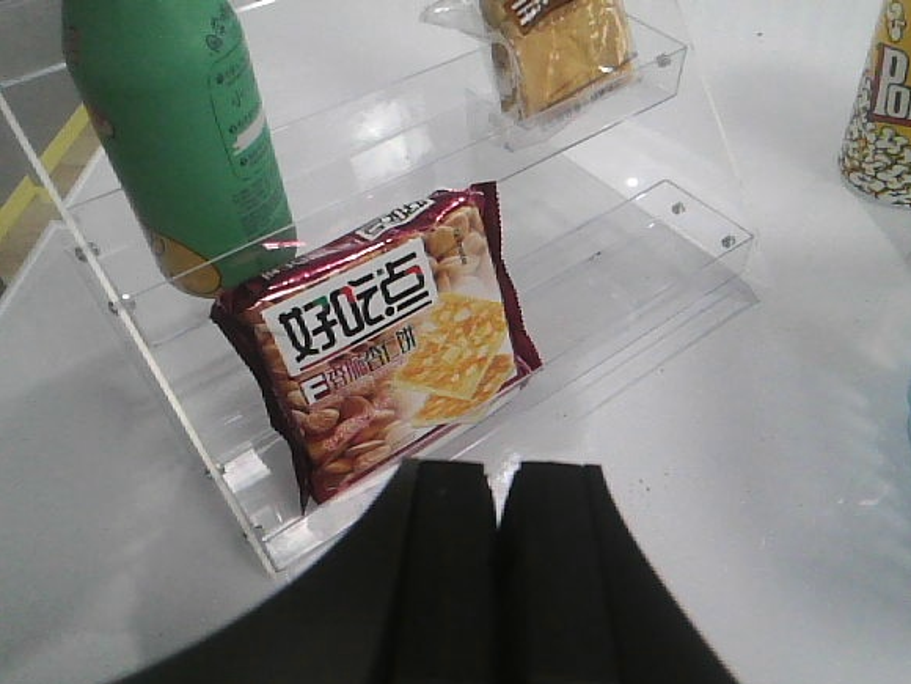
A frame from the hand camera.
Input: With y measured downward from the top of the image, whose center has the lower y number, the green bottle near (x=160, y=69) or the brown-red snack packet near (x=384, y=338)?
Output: The green bottle.
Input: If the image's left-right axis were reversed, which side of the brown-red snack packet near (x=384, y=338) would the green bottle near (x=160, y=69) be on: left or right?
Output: Right.
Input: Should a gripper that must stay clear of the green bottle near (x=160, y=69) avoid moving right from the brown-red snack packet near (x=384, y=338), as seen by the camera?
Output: No.
